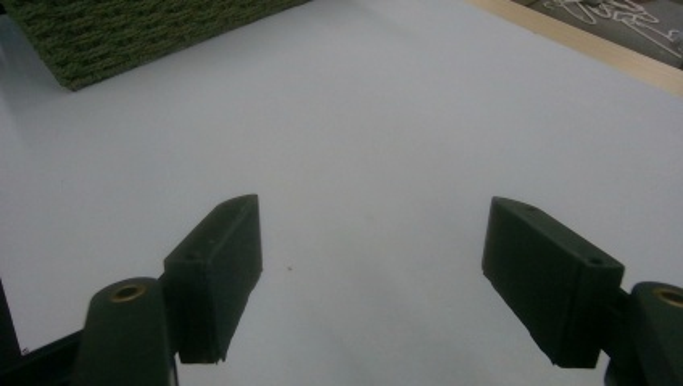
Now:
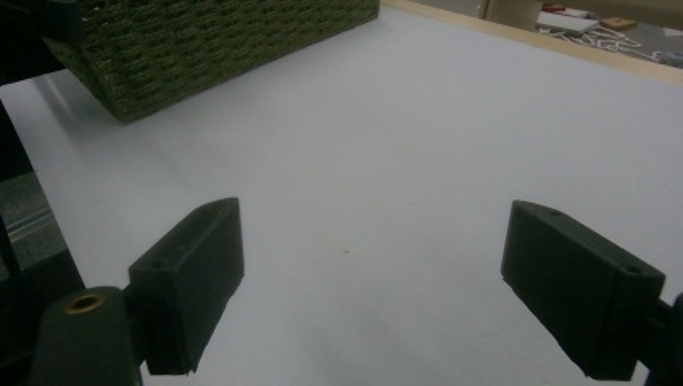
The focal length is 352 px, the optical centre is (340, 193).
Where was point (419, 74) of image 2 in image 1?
[403, 56]
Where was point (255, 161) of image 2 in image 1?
[207, 149]
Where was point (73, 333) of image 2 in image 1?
on the gripper
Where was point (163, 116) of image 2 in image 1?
[114, 85]
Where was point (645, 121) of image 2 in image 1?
[633, 135]
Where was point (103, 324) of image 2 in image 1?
on the gripper
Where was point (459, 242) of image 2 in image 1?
[411, 264]
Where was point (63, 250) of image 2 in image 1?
out of view
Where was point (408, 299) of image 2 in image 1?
[345, 328]
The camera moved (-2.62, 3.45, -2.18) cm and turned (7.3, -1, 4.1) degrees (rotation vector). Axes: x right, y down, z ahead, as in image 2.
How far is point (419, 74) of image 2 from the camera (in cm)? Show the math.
Match in image 1: (403, 56)
Lens distortion: small
Corrected for the turn = (403, 56) rotated by (-7.3, 1, -4.1) degrees = (399, 101)
Disparity in y = 101 − 74 = 27 px
Pixels from centre = 101 − 193 = -92 px
Depth = (focal length × move down − pixels from centre × move ahead) ÷ disparity = (352 × 3.45 − (-92) × (-2.18)) ÷ 27 = (1214.4 − 200.56) ÷ 27 = 1013.84 ÷ 27 = 37.5 cm
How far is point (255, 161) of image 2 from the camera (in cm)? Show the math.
Match in image 1: (207, 149)
Lens distortion: small
Corrected for the turn = (207, 149) rotated by (-7.3, 1, -4.1) degrees = (214, 203)
Disparity in y = 203 − 161 = 42 px
Pixels from centre = 203 − 193 = 10 px
Depth = (focal length × move down − pixels from centre × move ahead) ÷ disparity = (352 × 3.45 − 10 × (-2.18)) ÷ 42 = (1214.4 − (-21.8)) ÷ 42 = 1236.2 ÷ 42 = 29.4 cm
